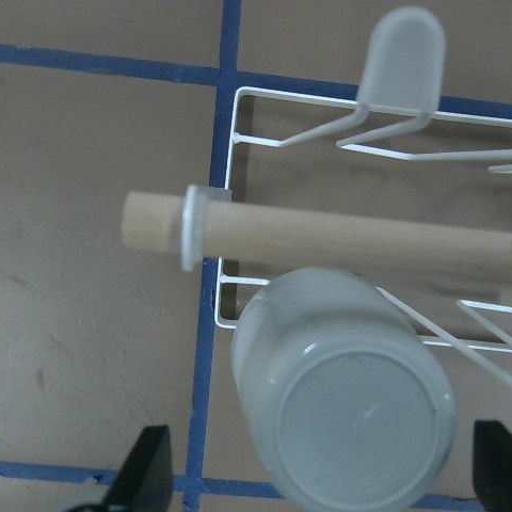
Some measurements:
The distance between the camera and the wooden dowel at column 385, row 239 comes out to 11.3 cm.
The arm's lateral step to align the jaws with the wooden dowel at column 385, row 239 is 1.2 cm right.
